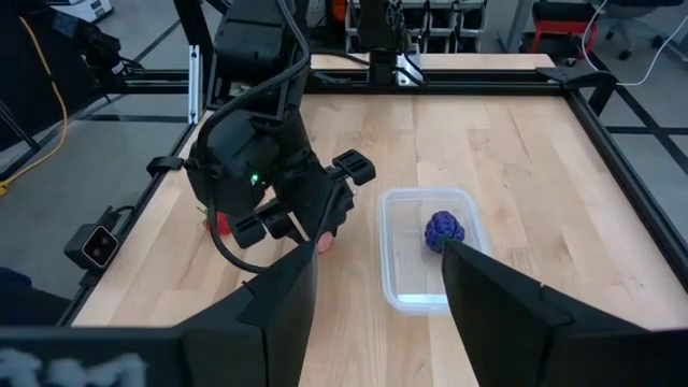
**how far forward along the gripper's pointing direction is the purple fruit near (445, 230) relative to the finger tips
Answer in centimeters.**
28.7 cm.

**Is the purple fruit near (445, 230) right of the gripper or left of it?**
Right.

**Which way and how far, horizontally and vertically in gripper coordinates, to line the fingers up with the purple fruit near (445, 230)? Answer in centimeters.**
Right: 11.0 cm, down: 13.2 cm.

